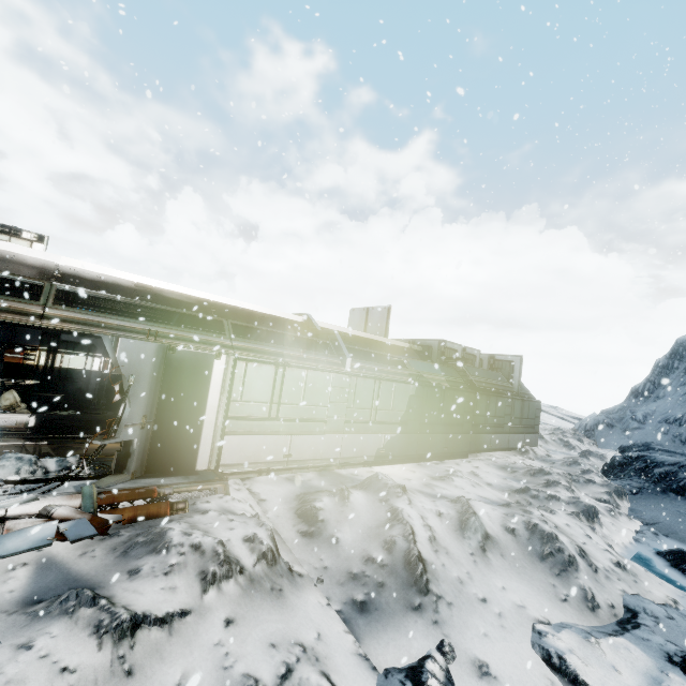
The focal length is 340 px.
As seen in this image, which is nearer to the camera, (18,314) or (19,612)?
(19,612)

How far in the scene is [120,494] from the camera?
19.6 feet

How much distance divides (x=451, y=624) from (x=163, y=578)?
13.8ft

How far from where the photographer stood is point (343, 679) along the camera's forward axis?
409cm

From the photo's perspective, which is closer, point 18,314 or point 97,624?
point 97,624

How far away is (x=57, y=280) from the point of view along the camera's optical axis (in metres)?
7.78

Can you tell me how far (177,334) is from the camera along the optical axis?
7789 mm

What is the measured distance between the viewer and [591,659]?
5.08 meters

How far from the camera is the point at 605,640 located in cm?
551

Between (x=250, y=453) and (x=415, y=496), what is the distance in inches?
164

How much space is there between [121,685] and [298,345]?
1301 centimetres

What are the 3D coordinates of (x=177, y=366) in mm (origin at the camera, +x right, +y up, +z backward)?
(-3600, -501, -7457)

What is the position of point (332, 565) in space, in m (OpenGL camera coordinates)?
(-0.18, -3.87, -5.96)

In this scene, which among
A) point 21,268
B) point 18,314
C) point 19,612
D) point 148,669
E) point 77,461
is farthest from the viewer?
point 21,268

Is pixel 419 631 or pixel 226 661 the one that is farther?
pixel 419 631

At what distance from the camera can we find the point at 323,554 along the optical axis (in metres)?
6.18

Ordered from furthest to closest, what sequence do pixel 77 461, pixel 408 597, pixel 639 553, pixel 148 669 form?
1. pixel 639 553
2. pixel 77 461
3. pixel 408 597
4. pixel 148 669

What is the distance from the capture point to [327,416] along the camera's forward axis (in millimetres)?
9867

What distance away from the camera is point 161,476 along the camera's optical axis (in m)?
7.11

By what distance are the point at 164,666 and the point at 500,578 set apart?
577 centimetres

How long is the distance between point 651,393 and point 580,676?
3542cm

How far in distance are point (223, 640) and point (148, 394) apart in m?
4.56

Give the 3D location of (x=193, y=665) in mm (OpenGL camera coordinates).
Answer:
(-1557, -3355, -3572)
